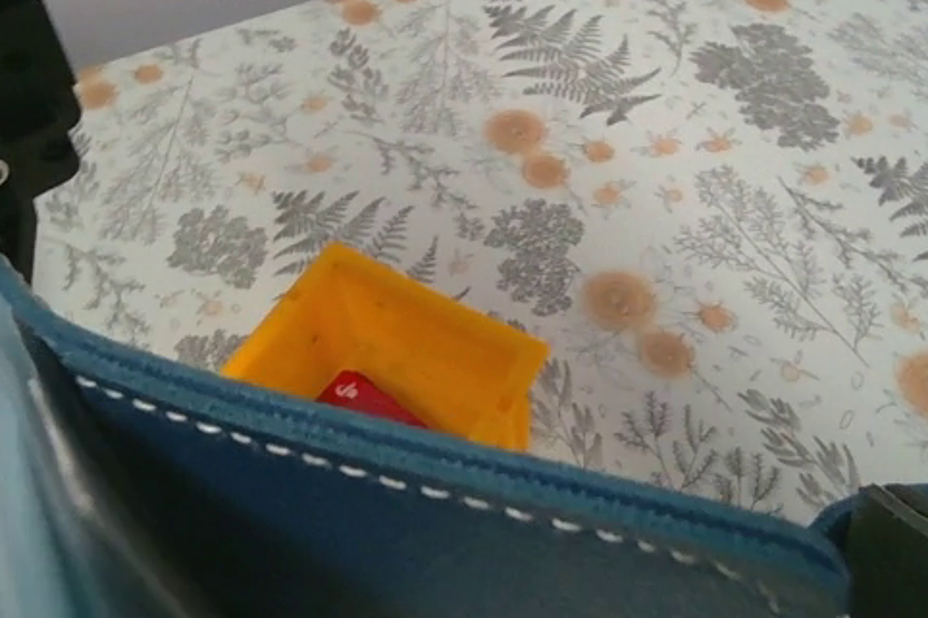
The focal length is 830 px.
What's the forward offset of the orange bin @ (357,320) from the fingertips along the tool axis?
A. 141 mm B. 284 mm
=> B
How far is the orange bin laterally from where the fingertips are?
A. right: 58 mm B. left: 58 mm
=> B
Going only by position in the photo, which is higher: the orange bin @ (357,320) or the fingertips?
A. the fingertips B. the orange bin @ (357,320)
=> B
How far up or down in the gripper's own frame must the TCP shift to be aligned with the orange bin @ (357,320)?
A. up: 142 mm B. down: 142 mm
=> B
